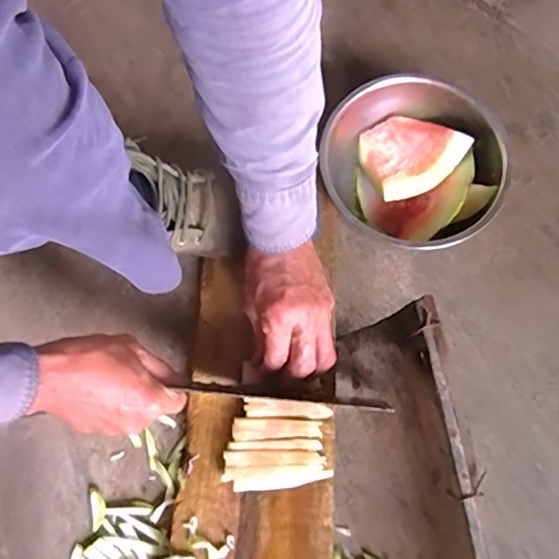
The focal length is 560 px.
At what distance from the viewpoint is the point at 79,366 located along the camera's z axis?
0.425m

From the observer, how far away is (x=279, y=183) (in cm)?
44.0

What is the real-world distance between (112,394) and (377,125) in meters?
0.402

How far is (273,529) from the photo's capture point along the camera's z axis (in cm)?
52.0

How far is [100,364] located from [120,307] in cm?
17.8

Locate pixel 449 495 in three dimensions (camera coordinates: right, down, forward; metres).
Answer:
(0.145, 0.185, 0.477)

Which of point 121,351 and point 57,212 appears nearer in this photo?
point 57,212

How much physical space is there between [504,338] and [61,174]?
0.509 m

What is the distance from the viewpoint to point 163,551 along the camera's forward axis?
0.536 meters

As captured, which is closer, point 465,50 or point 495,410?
point 495,410

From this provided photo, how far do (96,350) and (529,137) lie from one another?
53.2 cm

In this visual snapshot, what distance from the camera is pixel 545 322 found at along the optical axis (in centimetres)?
59.2

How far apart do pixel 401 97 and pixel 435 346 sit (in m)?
0.278

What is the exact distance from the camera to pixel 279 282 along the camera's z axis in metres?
0.477

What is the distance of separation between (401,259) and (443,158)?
11.6cm

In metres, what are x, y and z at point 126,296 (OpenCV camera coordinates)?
(-0.167, 0.019, 0.610)

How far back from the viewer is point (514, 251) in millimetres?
614

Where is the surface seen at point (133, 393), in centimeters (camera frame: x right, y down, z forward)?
(-11.7, 9.1, 44.6)

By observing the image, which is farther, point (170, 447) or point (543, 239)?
point (543, 239)

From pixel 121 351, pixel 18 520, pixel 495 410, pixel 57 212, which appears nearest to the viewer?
pixel 57 212

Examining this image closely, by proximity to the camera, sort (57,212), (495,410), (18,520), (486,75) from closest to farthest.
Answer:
1. (57,212)
2. (18,520)
3. (495,410)
4. (486,75)

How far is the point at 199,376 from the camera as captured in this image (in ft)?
1.831

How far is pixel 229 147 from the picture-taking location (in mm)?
426
